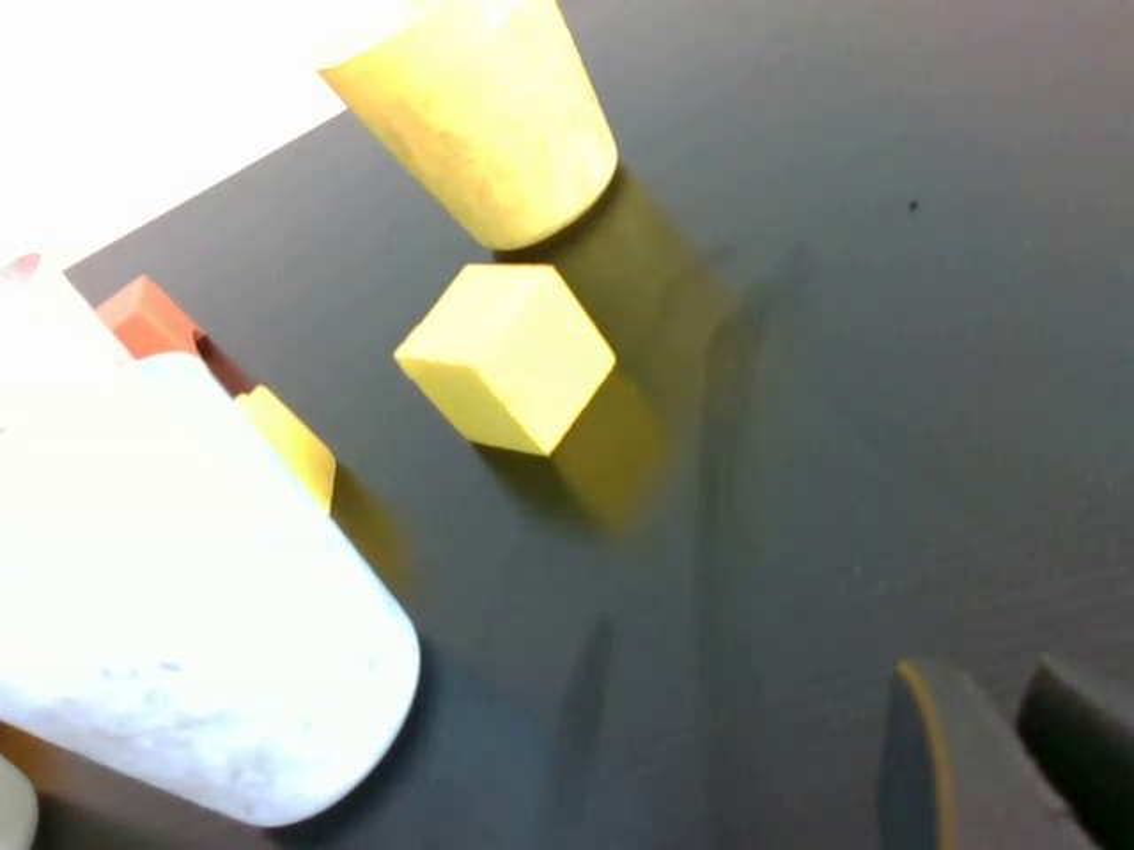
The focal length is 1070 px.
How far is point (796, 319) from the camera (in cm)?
23.0
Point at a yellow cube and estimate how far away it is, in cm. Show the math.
Location: (505, 355)
Edge pixels: (441, 296), (583, 412)
Span in pixels = √((583 - 441)² + (412 - 296)²) = 183 px
Real span ≈ 4.2 cm
Depth = focal length × real span / span in pixels = 1070 × 4.2 / 183 = 24.6 cm
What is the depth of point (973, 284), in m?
0.209
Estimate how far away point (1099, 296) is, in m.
0.191
